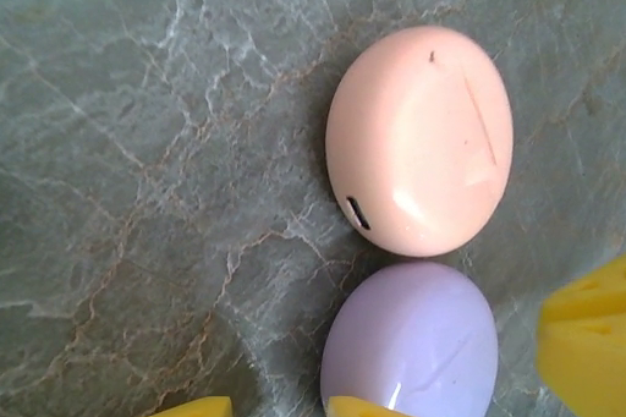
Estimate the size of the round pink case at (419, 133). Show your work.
Physical span ≈ 4.7 cm
Edges: (419, 27), (419, 256)
Apparent span = 256 − 27 = 229 px
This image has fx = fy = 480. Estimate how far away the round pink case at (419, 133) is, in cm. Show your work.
Distance = focal length × physical span / apparent span = 480 × 4.7 / 229 = 9.9 cm
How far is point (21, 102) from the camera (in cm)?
7.1
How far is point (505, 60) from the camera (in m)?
0.144
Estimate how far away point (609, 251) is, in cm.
20.1
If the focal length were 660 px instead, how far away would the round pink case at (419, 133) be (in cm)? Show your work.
Distance = focal length × physical span / apparent span = 660 × 4.7 / 229 = 13.5 cm
